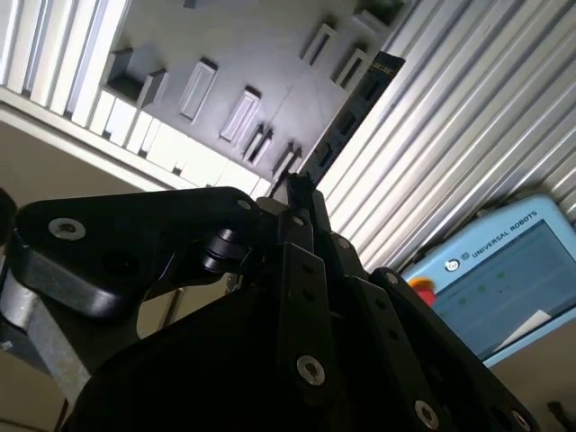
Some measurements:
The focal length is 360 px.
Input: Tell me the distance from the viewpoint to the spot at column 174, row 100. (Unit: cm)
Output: 34.4 cm, roughly.
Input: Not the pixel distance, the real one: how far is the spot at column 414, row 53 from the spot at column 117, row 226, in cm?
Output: The distance is about 33.8 cm.
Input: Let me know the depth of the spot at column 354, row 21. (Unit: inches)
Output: It's roughly 12.4 in from the lens.
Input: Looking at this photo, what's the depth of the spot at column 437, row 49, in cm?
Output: The camera is 33.3 cm from the spot at column 437, row 49.
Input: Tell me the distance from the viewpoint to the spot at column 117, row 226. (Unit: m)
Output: It's about 0.079 m away.
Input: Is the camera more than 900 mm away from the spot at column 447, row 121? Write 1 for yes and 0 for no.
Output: 0
